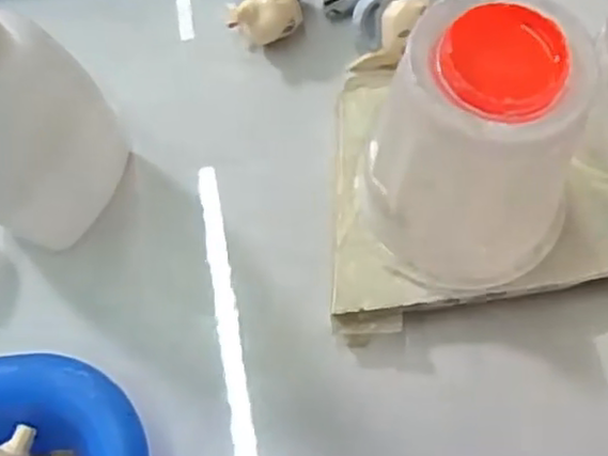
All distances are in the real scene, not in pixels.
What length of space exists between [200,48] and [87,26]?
0.135ft

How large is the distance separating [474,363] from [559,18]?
91 mm

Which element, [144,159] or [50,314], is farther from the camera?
[144,159]

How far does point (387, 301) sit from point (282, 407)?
3.9 cm

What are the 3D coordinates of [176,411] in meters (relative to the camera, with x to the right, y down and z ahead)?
(-0.033, 0.048, 0.190)

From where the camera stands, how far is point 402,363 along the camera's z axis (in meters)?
0.20

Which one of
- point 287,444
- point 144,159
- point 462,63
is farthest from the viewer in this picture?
point 144,159

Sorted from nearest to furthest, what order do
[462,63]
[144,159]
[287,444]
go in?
[462,63] → [287,444] → [144,159]

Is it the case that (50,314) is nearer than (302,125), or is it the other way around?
(50,314)

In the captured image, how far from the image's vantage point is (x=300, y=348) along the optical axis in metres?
0.20

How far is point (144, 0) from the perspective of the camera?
0.25 meters

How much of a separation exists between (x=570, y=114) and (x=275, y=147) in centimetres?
10.0

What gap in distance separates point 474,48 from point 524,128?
20 mm

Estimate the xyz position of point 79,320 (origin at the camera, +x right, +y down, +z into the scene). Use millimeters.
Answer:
(-62, 25, 200)

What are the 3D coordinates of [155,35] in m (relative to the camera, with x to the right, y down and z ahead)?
(-0.050, -0.065, 0.242)

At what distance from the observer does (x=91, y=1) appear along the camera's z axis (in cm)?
24.9

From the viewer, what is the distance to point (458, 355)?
195mm

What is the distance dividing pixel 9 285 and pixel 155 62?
8.5 cm

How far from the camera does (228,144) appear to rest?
222mm

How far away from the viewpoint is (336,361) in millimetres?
196

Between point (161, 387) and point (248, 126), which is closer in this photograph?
point (161, 387)

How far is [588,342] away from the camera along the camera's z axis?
0.20 metres

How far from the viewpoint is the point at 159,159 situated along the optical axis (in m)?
0.22
